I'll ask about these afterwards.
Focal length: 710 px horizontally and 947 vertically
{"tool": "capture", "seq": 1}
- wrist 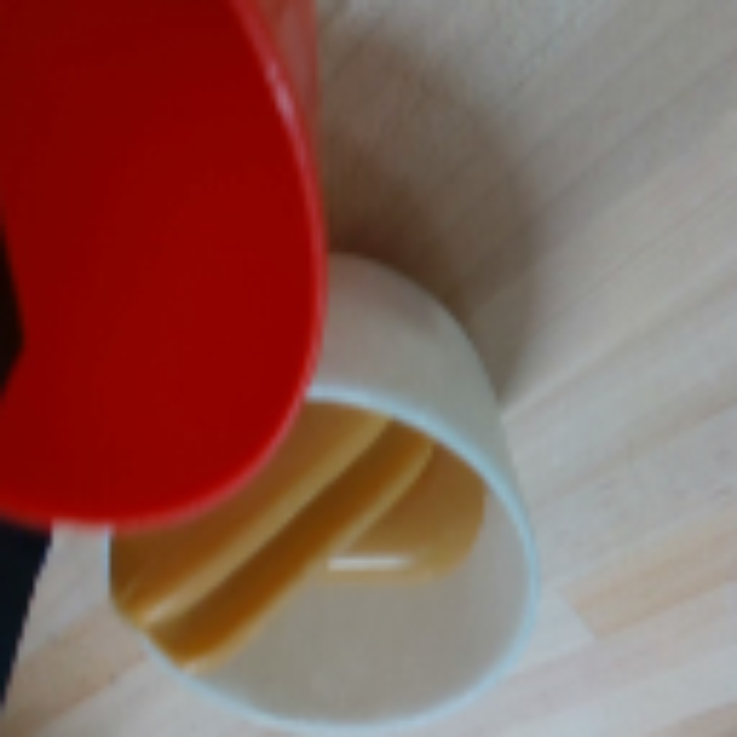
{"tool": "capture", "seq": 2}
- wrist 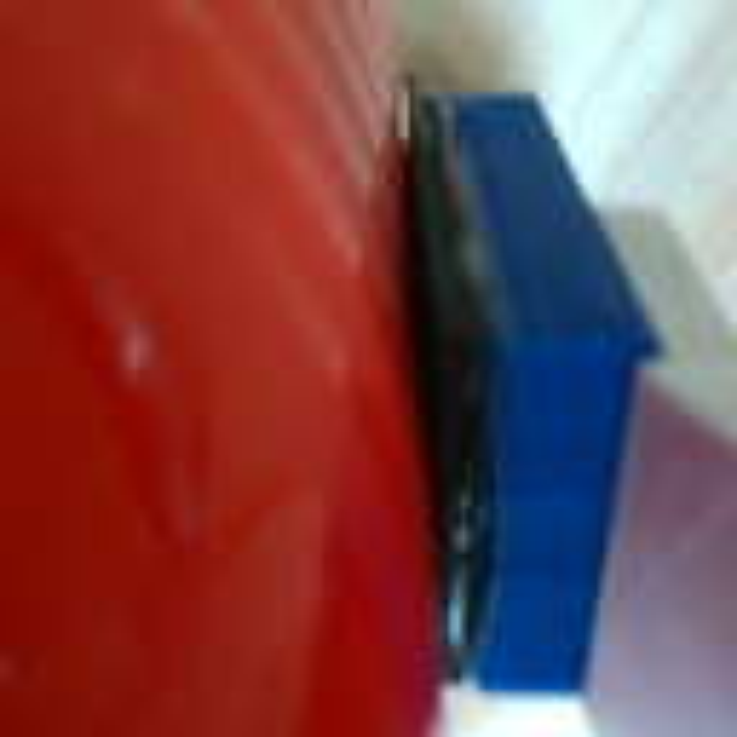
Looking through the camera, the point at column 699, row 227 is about 33.1 centimeters away.
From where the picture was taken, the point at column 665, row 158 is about 31.5 centimeters away.
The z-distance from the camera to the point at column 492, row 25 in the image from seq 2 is 29.1 centimeters.
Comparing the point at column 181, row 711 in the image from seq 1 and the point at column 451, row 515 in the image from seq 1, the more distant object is the point at column 181, row 711 in the image from seq 1.
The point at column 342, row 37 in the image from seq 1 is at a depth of 15.4 centimeters.
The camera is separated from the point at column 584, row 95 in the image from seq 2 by 30.3 centimeters.
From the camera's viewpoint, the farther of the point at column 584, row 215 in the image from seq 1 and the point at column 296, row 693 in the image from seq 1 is the point at column 296, row 693 in the image from seq 1.
